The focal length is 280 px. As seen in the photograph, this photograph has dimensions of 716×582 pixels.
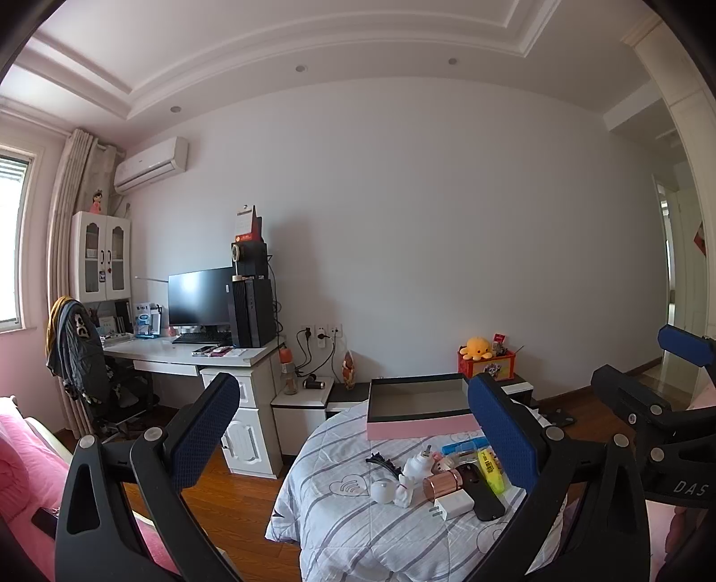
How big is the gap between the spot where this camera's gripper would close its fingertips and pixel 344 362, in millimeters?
1494

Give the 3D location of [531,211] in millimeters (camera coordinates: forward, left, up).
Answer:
(1587, -1276, 590)

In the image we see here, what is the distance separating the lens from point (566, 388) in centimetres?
160.1

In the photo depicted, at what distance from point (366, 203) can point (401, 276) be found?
1.650ft

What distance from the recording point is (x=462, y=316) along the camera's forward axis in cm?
164.4

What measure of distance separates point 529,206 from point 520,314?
0.769 m

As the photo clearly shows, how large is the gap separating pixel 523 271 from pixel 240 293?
5.833ft

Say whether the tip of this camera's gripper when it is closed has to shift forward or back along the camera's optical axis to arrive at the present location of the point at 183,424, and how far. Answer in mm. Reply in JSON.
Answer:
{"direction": "back", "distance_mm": 59}

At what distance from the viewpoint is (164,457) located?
58 mm

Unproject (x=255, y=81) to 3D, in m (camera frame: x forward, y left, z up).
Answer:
(1.490, 0.711, 1.577)

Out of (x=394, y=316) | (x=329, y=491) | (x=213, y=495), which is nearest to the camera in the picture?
(x=329, y=491)

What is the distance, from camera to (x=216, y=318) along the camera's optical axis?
159.7 centimetres

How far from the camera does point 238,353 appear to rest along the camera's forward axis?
1.290 meters

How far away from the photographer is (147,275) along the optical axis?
5.963 ft

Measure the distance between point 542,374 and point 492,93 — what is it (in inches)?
87.23

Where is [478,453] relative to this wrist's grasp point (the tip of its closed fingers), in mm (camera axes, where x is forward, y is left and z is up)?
(278, -234, -257)

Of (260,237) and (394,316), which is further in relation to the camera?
(394,316)

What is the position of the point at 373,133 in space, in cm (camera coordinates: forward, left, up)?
(164.9, -15.2, 110.2)

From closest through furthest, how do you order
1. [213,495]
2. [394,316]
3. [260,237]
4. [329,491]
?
[329,491] → [213,495] → [260,237] → [394,316]

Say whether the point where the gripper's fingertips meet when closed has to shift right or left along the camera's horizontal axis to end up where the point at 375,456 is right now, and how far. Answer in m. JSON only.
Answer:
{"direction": "right", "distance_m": 0.047}

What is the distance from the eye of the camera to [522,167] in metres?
1.578

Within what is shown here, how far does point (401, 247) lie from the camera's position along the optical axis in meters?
1.659

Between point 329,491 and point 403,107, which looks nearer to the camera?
point 329,491

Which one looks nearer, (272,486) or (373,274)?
(272,486)

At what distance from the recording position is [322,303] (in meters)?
1.701

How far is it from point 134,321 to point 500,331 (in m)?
2.830

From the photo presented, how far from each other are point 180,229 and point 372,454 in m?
2.043
